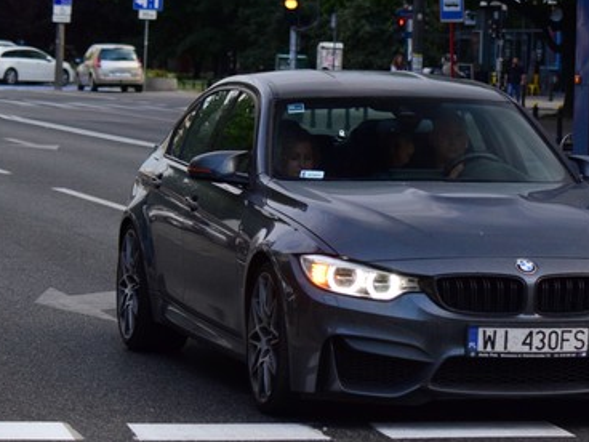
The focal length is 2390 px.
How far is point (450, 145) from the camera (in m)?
10.53
